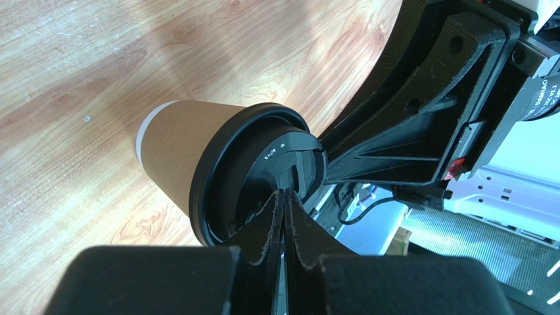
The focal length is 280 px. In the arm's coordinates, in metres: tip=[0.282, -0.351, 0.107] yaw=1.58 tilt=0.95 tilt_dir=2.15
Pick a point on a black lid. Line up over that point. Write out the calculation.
Black lid: pixel (250, 177)
Spot straight below the gripper: (174, 145)
Offset right in the picture: about -0.023 m (measured in the arm's xy plane; from this camera angle, the point appears right of the landing spot)
Offset up in the picture: about 0.019 m (measured in the arm's xy plane; from this camera angle, the point appears below the landing spot)
Picture right, in the arm's axes = (cos(yaw), sin(yaw)) = (cos(1.58), sin(1.58)) = (-0.009, 1.000)
Picture up, in the arm's axes = (-sin(yaw), cos(yaw)) = (-1.000, -0.009)
Move = offset right * picture right + offset up * picture up = -0.023 * (-0.009, 1.000) + 0.019 * (-1.000, -0.009) = (-0.019, -0.023) m
New position = tip + move = (0.282, -0.351) + (-0.019, -0.023) = (0.263, -0.374) m
Length of the move = sqrt((-0.019)^2 + (-0.023)^2) = 0.030 m
Lined up before moving (within 0.02 m)? 0.030 >= 0.02, so no
